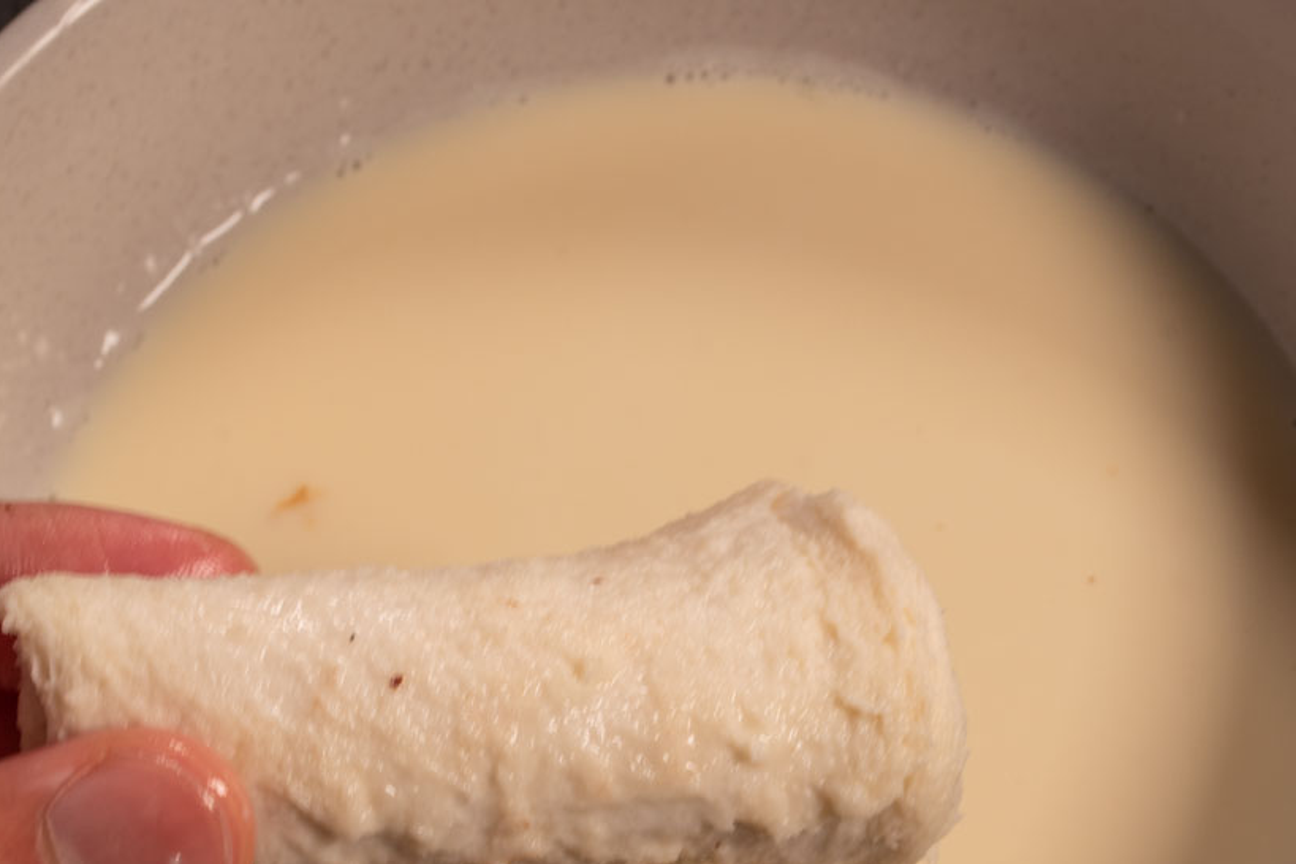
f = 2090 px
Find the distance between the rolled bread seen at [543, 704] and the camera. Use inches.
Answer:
Around 7.0 in.
